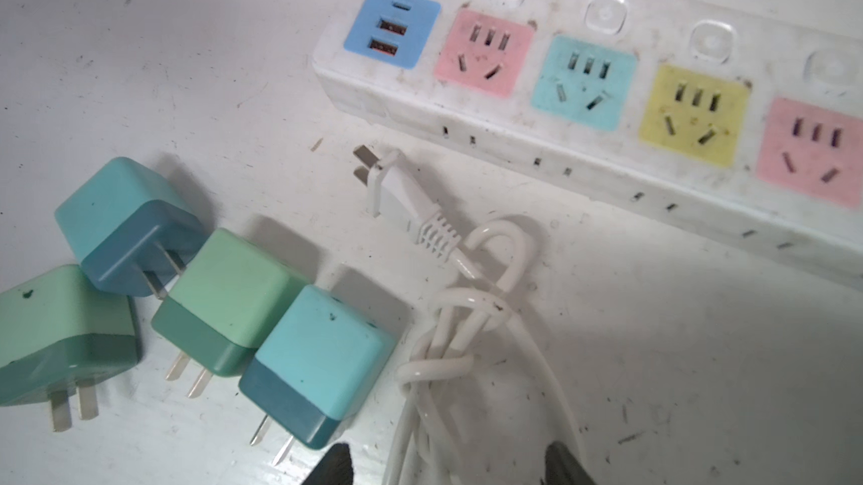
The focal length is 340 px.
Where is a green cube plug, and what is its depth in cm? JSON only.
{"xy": [227, 301], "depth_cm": 13.2}
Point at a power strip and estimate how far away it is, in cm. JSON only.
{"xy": [748, 128], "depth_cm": 12.5}
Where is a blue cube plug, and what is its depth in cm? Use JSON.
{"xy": [314, 370], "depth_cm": 12.4}
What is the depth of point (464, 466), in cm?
13.7
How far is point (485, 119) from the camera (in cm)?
13.5
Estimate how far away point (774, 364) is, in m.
0.14
